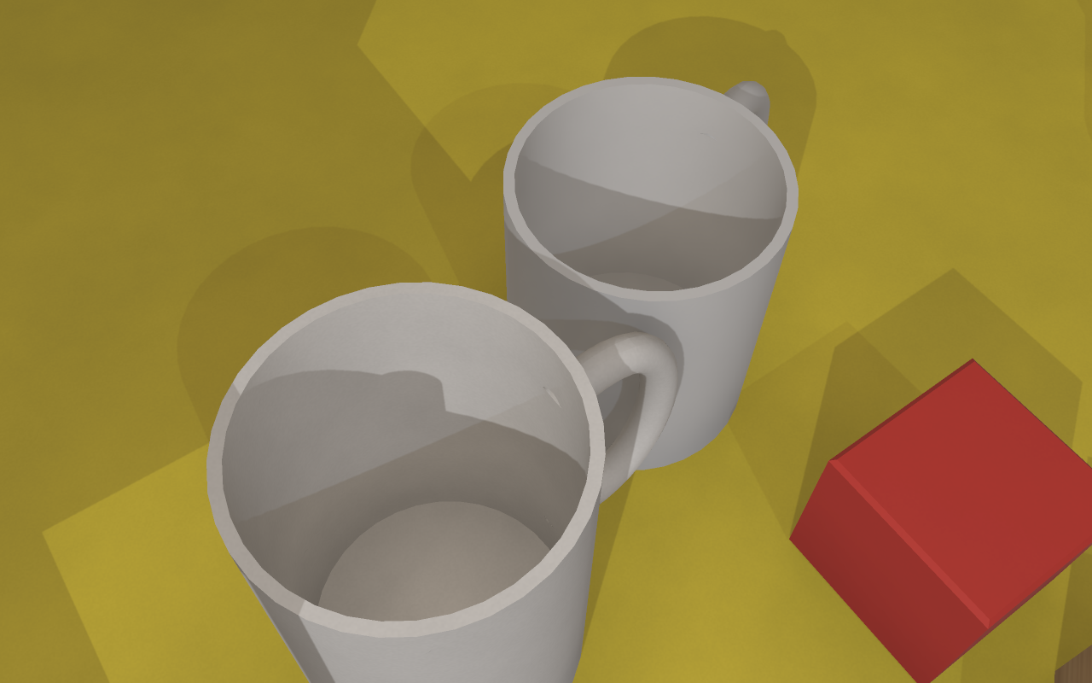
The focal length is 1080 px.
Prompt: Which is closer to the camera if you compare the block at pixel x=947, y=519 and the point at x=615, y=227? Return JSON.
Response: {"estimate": "block at pixel x=947, y=519"}

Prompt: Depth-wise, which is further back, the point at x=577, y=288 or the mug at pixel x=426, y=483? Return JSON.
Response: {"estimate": "mug at pixel x=426, y=483"}

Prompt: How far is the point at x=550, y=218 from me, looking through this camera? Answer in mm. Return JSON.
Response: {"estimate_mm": 334}

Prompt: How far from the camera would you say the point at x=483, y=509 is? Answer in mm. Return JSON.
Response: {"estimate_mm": 326}

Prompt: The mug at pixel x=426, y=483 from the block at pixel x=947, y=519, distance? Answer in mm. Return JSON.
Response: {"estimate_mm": 142}

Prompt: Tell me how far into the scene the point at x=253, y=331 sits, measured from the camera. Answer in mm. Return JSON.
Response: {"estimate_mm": 365}

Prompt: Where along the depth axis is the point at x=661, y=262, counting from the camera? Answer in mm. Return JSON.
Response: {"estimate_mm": 366}

